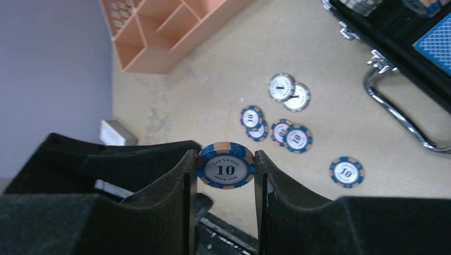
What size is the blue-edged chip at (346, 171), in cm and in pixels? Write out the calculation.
True size ≈ 3.9 cm
Edges: (338, 184), (355, 159)
Apparent size = √((355 − 338)² + (184 − 159)²) = 30 px
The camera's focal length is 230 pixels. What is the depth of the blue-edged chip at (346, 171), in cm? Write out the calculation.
Depth = focal length × true size ÷ apparent size = 230 × 3.9 ÷ 30 = 29.9 cm
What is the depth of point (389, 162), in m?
0.261
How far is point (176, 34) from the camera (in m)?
0.395
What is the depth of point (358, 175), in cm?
27.9
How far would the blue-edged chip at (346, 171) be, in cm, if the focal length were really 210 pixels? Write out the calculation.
Depth = focal length × true size ÷ apparent size = 210 × 3.9 ÷ 30 = 27.3 cm
